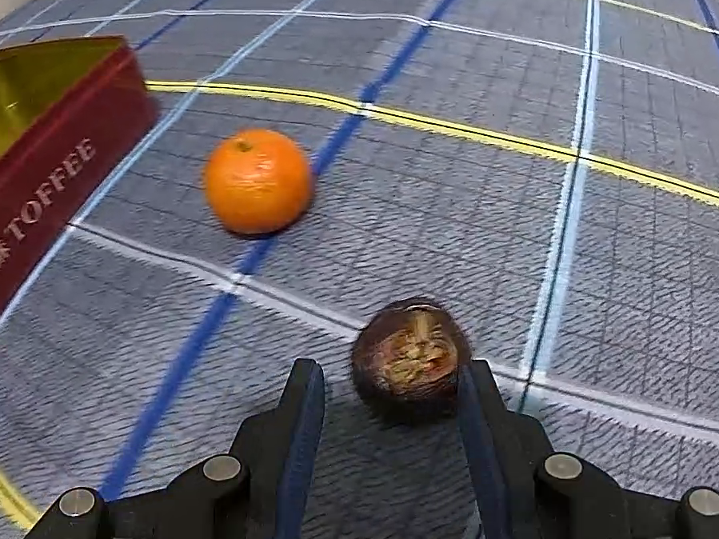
<question>closer one? the dark brown wrinkled fruit at <412, 349> / the orange at <256, 176></question>
<answer>The dark brown wrinkled fruit</answer>
<question>How much is the width of the orange at <256, 176>?</question>
<answer>3.9 cm</answer>
